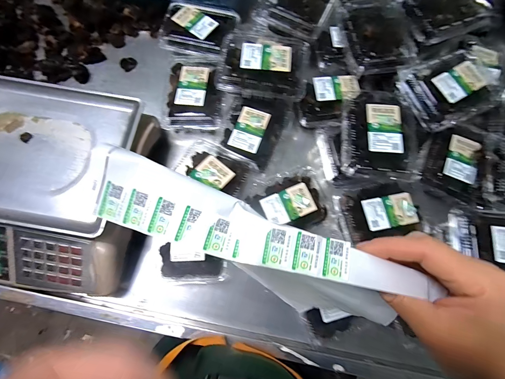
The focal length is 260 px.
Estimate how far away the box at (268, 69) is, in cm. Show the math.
Edges: (219, 59), (307, 71)
Physical span: about 17.3 cm
Span in pixels = sqrt((307 - 219)^2 + (71 - 59)^2) = 89 px
Distance = focal length * physical span / span in pixels = 260 * 17.3 / 89 = 50.5 cm
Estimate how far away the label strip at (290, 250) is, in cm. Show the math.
Edges: (105, 156), (443, 297)
Physical span: about 24.7 cm
Span in pixels = sqrt((443 - 105)^2 + (297 - 156)^2) = 366 px
Distance = focal length * physical span / span in pixels = 260 * 24.7 / 366 = 17.5 cm
